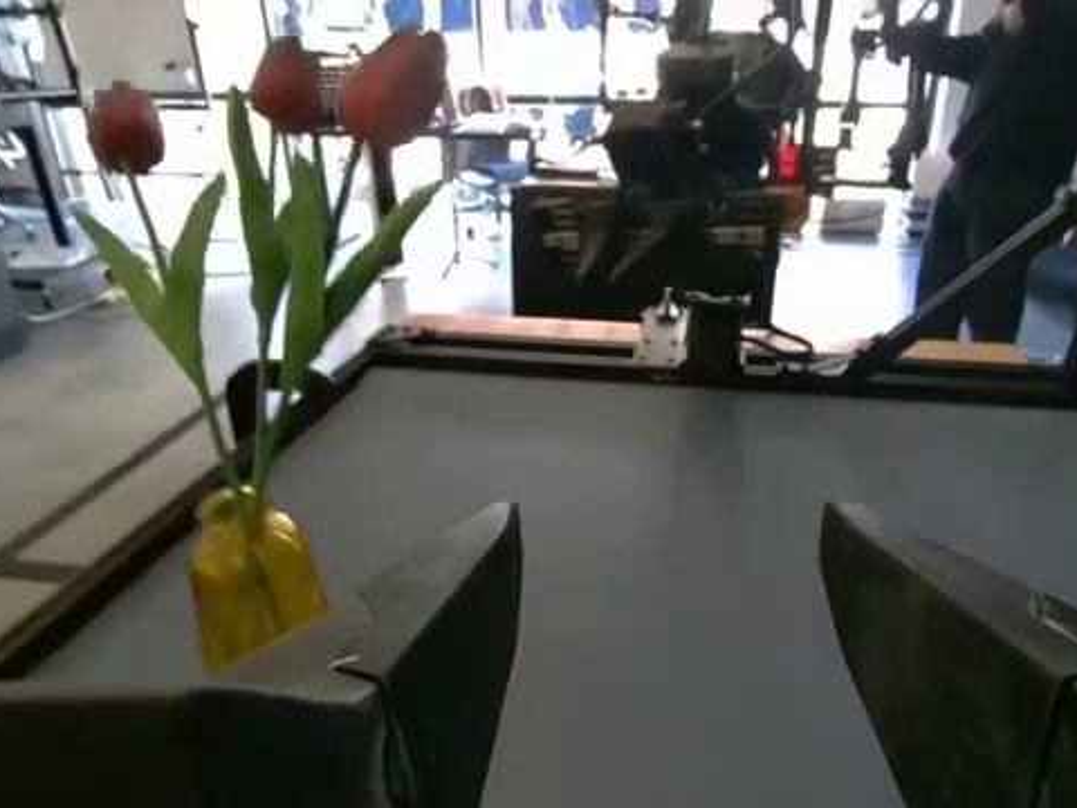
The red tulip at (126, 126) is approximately 0.033 m in width.
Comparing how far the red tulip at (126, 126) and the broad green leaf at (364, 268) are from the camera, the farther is the red tulip.
